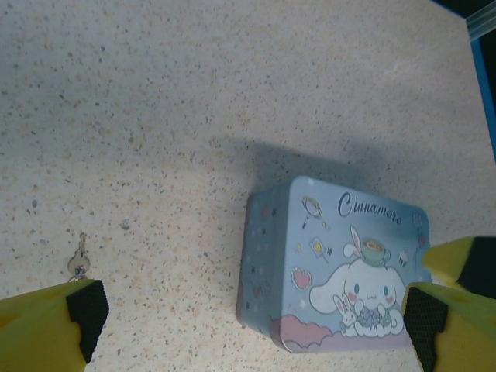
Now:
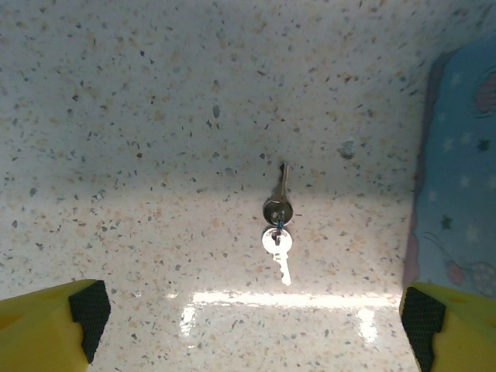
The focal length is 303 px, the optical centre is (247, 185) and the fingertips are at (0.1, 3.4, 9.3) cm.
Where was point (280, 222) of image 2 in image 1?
[80, 273]
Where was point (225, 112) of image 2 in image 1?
[41, 204]
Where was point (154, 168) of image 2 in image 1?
out of view
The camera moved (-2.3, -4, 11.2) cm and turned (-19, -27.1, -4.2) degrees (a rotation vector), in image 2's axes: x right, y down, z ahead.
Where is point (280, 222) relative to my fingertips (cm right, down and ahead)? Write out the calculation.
In image 1: (80, 273)
Lens distortion: small
Without the rotation = (80, 273) rotated by (19, 27.1, 4.2) degrees = (239, 159)
Parallax in y = 159 − 222 = -63 px
Pixels from centre = 159 − 185 = -26 px
Depth = (focal length × move down − pixels from centre × move ahead) ÷ parallax = (303 × (-4) − (-26) × 11.2) ÷ (-63) = (-1212 − (-291.2)) ÷ (-63) = -920.8 ÷ (-63) = 14.6 cm
Right of the camera = (x − centre x) × depth ÷ focal length = (280 − 247) × 14.6 ÷ 303 = 1.6 cm
Down from the camera = (y − centre y) × depth ÷ focal length = (222 − 185) × 14.6 ÷ 303 = 1.8 cm
From the fingertips = (right, down, depth) − fingertips = (1.6, 1.8, 14.6) − (0.1, 3.4, 9.3) = (1.5, -1.6, 5.3) cm
If I closed now, would that point be between the fingertips? no
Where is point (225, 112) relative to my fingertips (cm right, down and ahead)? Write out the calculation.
In image 1: (41, 204)
Lens distortion: small, but the point shifts too little to triangulate reliably
Depth by eye ≈ 13.9 cm
Right of the camera = (x − centre x) × depth ÷ focal length = (225 − 247) × 13.9 ÷ 303 = -1.0 cm
Down from the camera = (y − centre y) × depth ÷ focal length = (112 − 185) × 13.9 ÷ 303 = -3.3 cm
From the fingertips = (right, down, depth) − fingertips = (-1.0, -3.3, 13.9) − (0.1, 3.4, 9.3) = (-1.1, -6.7, 4.6) cm
If I closed now, would that point be between the fingertips? no
